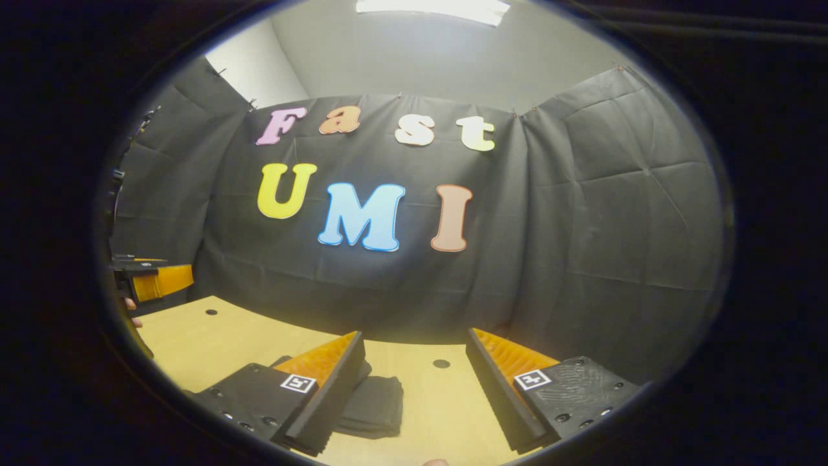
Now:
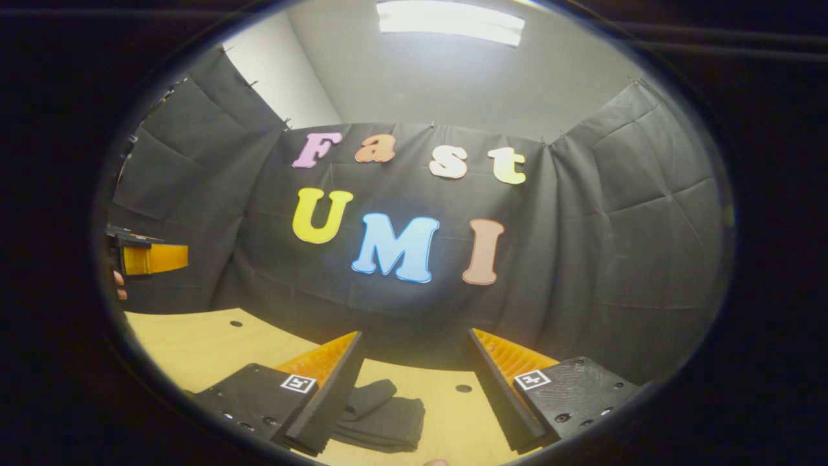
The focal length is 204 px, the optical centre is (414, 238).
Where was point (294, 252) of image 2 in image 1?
[260, 230]
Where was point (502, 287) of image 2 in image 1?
[473, 253]
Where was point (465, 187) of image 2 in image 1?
[432, 154]
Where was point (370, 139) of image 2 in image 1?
[336, 111]
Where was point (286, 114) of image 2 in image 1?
[252, 96]
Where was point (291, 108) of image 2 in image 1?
[257, 89]
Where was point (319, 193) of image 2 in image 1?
[283, 167]
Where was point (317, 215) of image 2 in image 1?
[282, 189]
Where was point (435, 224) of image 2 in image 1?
[400, 191]
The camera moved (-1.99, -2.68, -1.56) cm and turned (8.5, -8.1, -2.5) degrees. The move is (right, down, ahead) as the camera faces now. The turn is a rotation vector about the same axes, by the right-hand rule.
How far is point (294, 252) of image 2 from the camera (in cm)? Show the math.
Same point in image 1: (260, 230)
Lens distortion: too large to triangulate
Depth ≈ 85.8 cm
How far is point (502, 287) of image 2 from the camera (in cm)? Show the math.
Same point in image 1: (473, 253)
Lens distortion: too large to triangulate
Depth ≈ 79.1 cm
